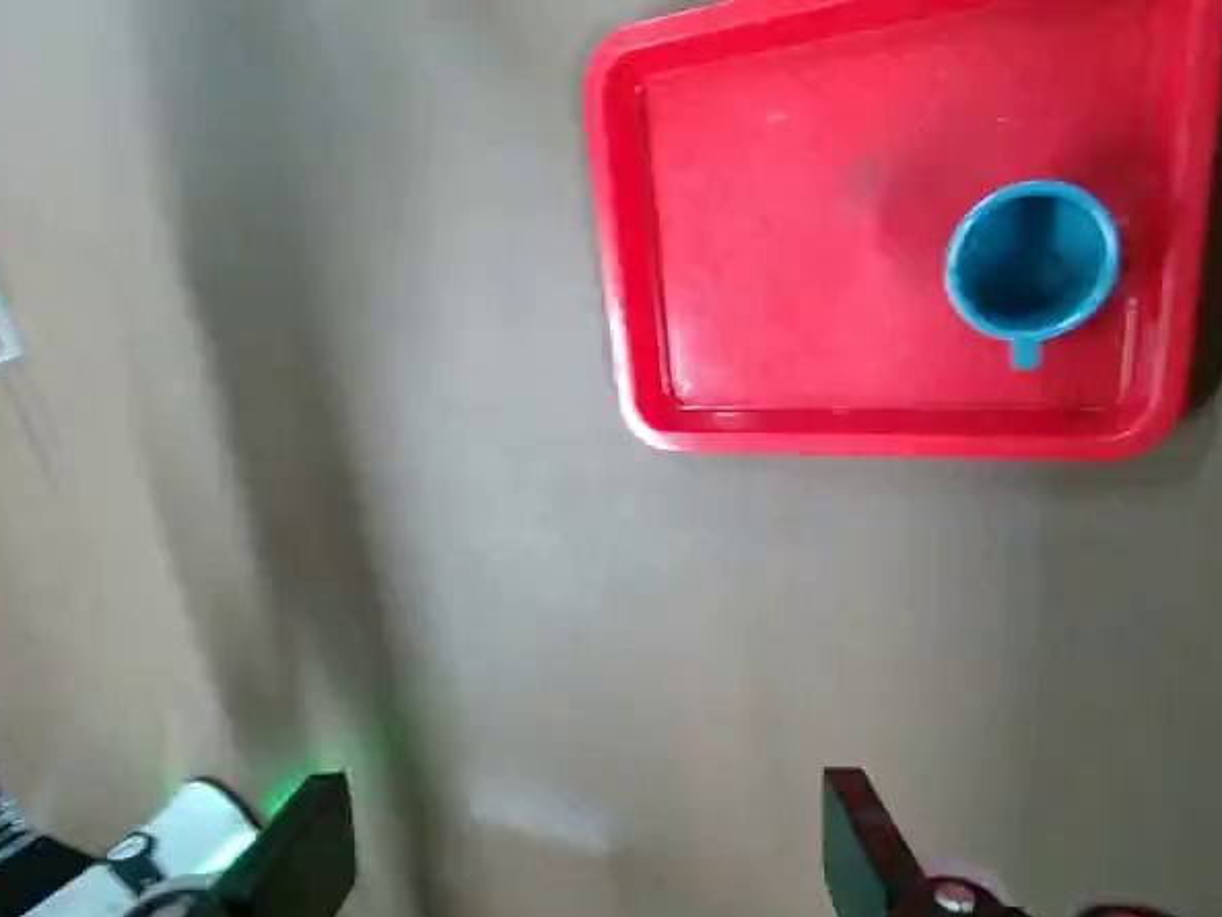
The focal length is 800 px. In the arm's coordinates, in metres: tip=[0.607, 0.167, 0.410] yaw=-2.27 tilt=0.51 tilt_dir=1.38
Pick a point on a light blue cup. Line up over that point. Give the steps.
Light blue cup: at (1035, 252)
Spot straight below the gripper: (909, 381)
Gap right in the image: about 0.059 m
Gap up in the image: about 0.079 m
Image right, in the arm's axes = (cos(yaw), sin(yaw)) = (cos(-2.27), sin(-2.27)) = (-0.644, -0.765)
Image up, in the arm's axes = (-sin(yaw), cos(yaw)) = (0.765, -0.644)
Move = gap right * image right + gap up * image up = 0.059 * (-0.644, -0.765) + 0.079 * (0.765, -0.644) = (0.022, -0.096) m
Target = tip + move = (0.607, 0.167) + (0.022, -0.096) = (0.629, 0.071) m
Distance to move = sqrt(0.022^2 + (-0.096)^2) = 0.098 m
Lined up before moving (within 0.02 m)? 0.098 >= 0.02, so no
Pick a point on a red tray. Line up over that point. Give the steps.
Red tray: at (792, 153)
Spot straight below the gripper: (909, 381)
Gap right in the image: about -0.082 m
Gap up in the image: about 0.133 m
Image right, in the arm's axes = (cos(yaw), sin(yaw)) = (cos(-2.27), sin(-2.27)) = (-0.644, -0.765)
Image up, in the arm's axes = (-sin(yaw), cos(yaw)) = (0.765, -0.644)
Move = gap right * image right + gap up * image up = -0.082 * (-0.644, -0.765) + 0.133 * (0.765, -0.644) = (0.155, -0.023) m
Target = tip + move = (0.607, 0.167) + (0.155, -0.023) = (0.762, 0.144) m
Distance to move = sqrt(0.155^2 + (-0.023)^2) = 0.157 m
Lined up before moving (within 0.02 m)? 0.157 >= 0.02, so no
